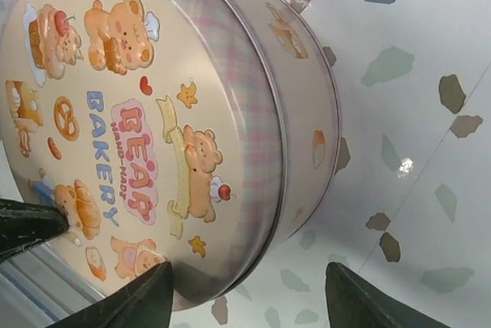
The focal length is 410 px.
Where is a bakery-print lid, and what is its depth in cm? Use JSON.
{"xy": [121, 133], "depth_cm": 13.8}
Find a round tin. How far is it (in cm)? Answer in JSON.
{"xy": [173, 122], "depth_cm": 12.6}
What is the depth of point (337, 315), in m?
0.129
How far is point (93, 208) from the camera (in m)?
0.161
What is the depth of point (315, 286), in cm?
20.7
